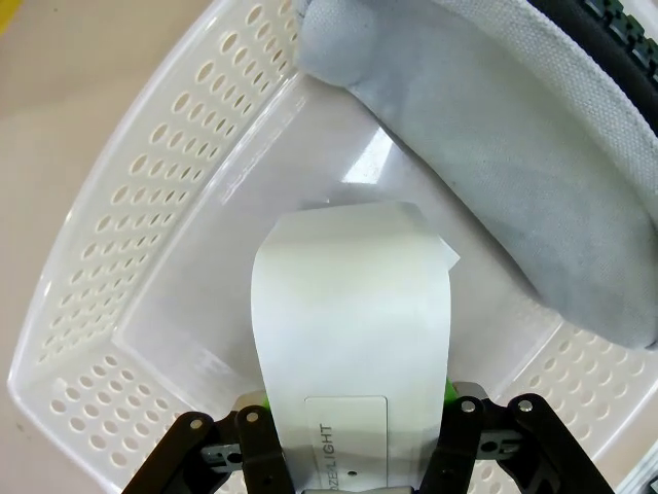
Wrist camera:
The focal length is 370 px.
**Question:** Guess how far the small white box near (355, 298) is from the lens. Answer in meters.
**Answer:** 0.080

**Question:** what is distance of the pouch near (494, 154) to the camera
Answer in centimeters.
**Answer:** 11.6

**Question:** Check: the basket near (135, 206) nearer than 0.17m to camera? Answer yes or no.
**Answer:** yes

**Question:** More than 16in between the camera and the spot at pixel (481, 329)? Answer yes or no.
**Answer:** no

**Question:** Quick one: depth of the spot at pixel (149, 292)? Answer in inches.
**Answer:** 7.1

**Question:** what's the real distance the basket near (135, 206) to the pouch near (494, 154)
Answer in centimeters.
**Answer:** 13.0

